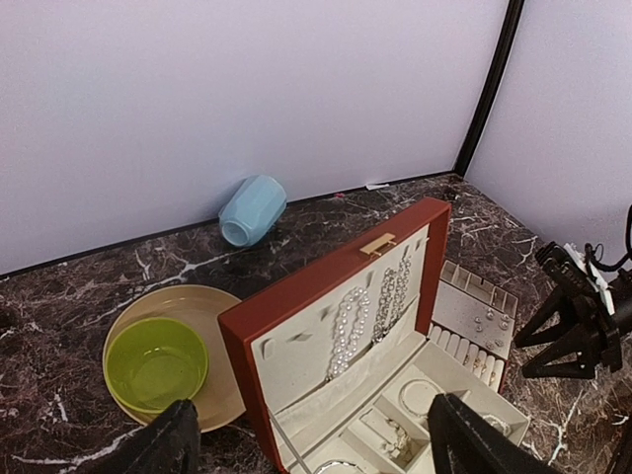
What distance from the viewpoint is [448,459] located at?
77mm

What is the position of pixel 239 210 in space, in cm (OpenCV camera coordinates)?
(-10.1, -4.1, 49.4)

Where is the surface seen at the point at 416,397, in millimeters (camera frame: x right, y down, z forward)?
(133, 194, 369)

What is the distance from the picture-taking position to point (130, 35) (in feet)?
1.117

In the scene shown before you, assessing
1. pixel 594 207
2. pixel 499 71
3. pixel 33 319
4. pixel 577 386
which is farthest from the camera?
pixel 499 71

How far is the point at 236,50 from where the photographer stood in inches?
17.01

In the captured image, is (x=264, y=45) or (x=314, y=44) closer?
(x=264, y=45)

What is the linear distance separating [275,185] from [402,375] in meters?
0.349

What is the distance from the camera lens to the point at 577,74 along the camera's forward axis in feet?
1.830

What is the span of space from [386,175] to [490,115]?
38.0cm

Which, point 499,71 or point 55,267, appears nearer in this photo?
point 55,267

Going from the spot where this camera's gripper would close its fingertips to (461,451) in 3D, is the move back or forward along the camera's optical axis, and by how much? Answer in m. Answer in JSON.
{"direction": "back", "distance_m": 0.023}

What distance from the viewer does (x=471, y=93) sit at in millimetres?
762

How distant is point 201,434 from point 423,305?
0.282 metres

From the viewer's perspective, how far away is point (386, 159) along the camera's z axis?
0.751m

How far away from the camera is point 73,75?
0.330 m

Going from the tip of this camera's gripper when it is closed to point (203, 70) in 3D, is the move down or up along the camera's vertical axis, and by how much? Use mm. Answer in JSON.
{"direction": "up", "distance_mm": 292}

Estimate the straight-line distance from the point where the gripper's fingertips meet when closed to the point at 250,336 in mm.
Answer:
84

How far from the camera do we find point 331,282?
7.96 inches

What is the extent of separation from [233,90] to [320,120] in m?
0.182

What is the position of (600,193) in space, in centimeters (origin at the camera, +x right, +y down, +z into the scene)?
(69.6, -10.8, 58.9)

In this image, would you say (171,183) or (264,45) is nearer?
(264,45)

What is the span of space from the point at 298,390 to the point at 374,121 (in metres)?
0.564

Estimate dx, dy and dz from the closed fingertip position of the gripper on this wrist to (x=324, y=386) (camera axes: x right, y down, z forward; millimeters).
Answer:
(12, 71, 175)

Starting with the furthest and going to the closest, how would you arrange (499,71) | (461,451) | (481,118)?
(481,118)
(499,71)
(461,451)

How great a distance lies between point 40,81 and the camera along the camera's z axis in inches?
12.09

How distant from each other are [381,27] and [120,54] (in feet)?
1.433
